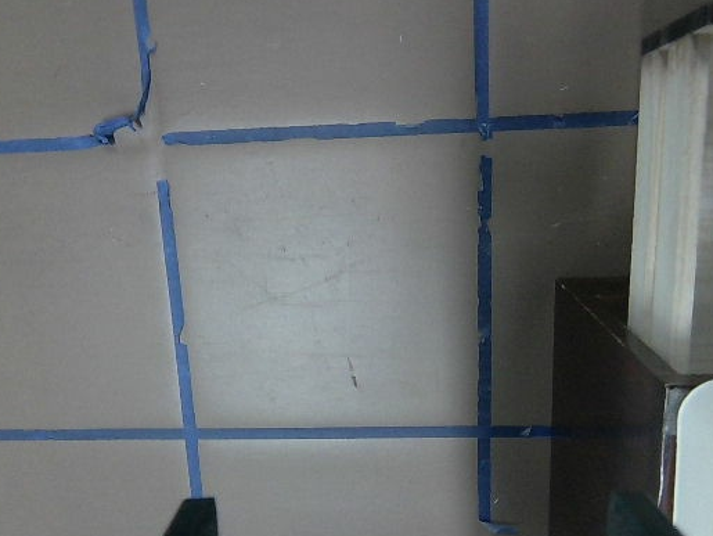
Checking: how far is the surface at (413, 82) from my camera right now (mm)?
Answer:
Around 459 millimeters.
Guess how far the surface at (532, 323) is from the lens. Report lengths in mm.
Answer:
Around 489 millimeters.
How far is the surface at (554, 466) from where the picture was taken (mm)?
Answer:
Around 498 millimeters.
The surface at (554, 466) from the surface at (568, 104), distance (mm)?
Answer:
Around 273 millimeters.
